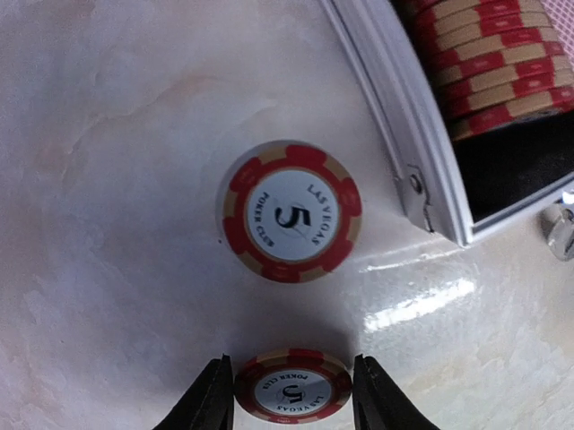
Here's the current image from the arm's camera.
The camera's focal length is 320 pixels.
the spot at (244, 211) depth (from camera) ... 3.5 in
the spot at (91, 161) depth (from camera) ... 3.5 in
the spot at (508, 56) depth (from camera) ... 1.8 in
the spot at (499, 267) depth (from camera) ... 3.8 in
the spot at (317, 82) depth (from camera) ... 3.4 in
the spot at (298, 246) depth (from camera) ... 3.6 in
